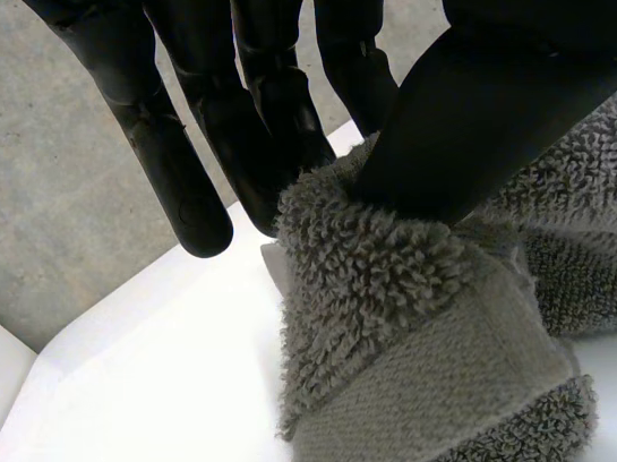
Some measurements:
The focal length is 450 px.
**Question:** Based on this photo, what's the distance between the surface at [265, 442] and the surface at [17, 381]?
**Answer:** About 41.6 centimeters

**Question:** Quick check: how far is the surface at [246, 448] from the surface at [77, 65]?
**Answer:** About 46.2 centimeters

**Question:** Please give distance of the surface at [123, 349] from the surface at [85, 350].
**Answer:** About 8.6 centimeters

**Question:** How far away from the viewer does the surface at [265, 442] sit?
**Answer:** About 21.6 centimeters

**Question:** Could you figure out which of the surface at [123, 349] and the surface at [77, 65] is farther away?
**Answer:** The surface at [77, 65]

